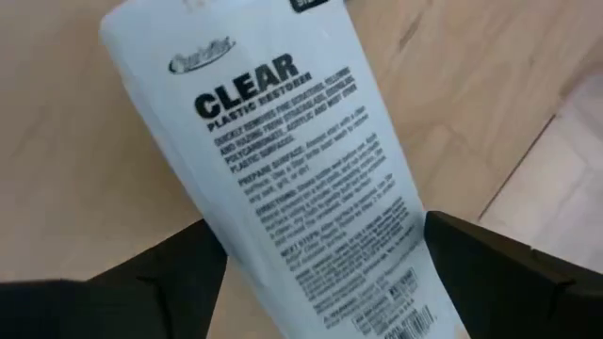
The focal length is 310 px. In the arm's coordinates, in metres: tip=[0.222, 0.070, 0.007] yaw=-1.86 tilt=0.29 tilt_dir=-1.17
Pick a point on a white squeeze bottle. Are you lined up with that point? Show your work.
White squeeze bottle: at (293, 179)
Spot straight below the gripper: (332, 224)
Error right in the picture ≈ -0.018 m
Error up in the picture ≈ 0.022 m
Picture right, in the arm's axes = (cos(yaw), sin(yaw)) = (cos(-1.86), sin(-1.86)) = (-0.285, -0.958)
Picture up, in the arm's axes = (-sin(yaw), cos(yaw)) = (0.958, -0.285)
Move = error right * picture right + error up * picture up = -0.018 * (-0.285, -0.958) + 0.022 * (0.958, -0.285) = (0.026, 0.011) m
Target = tip + move = (0.222, 0.070) + (0.026, 0.011) = (0.248, 0.081) m
Distance to move = sqrt(0.026^2 + 0.011^2) = 0.028 m
Lined up (within 0.02 m)? 0.028 >= 0.02, so no
